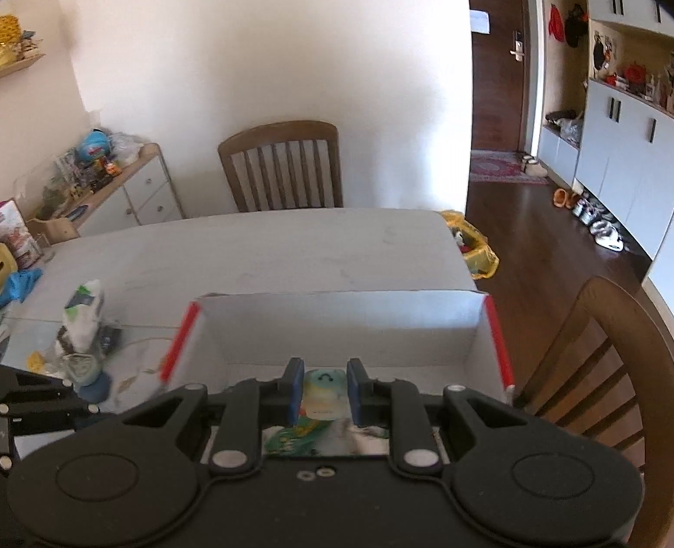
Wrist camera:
The picture puts the point at (517, 116) at a depth of 235.6 centimetres.
The depth of the point at (220, 370) is 33.0 centimetres.
Between the point at (284, 158) and the point at (329, 260), the greater distance from the camera belongs to the point at (284, 158).
